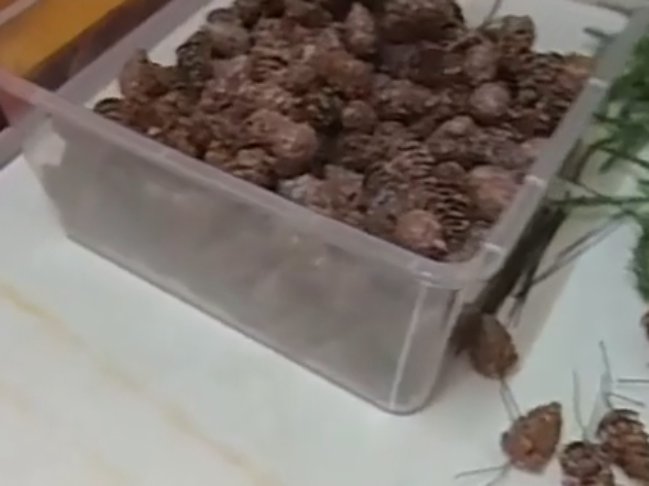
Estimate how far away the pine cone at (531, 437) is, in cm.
42.9
